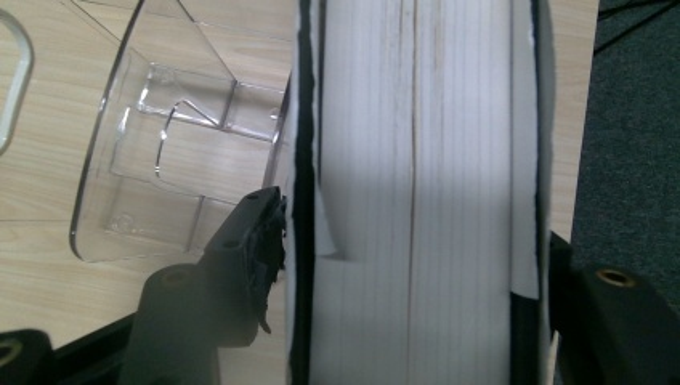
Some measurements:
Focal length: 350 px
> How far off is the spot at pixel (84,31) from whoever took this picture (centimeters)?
29.4 centimeters
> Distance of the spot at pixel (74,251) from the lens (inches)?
6.0 inches
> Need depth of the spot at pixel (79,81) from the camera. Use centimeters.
29.0 centimeters
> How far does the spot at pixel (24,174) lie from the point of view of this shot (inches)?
11.2 inches
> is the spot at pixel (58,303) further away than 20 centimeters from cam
yes
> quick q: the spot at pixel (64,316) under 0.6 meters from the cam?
yes
